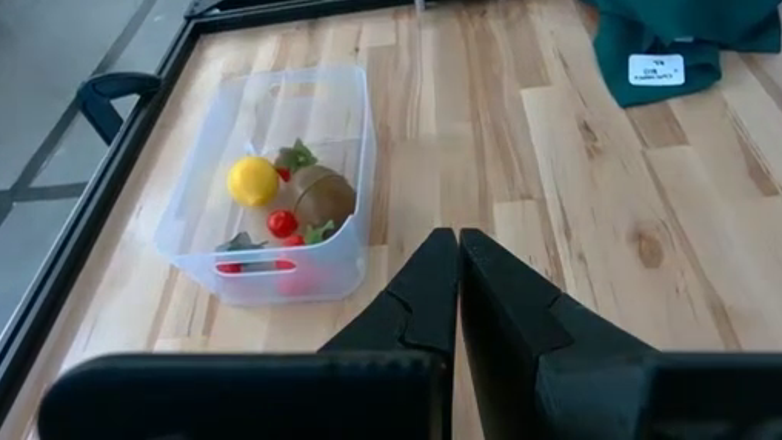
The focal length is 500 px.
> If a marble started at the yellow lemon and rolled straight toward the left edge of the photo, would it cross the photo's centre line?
no
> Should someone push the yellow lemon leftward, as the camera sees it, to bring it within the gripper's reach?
no
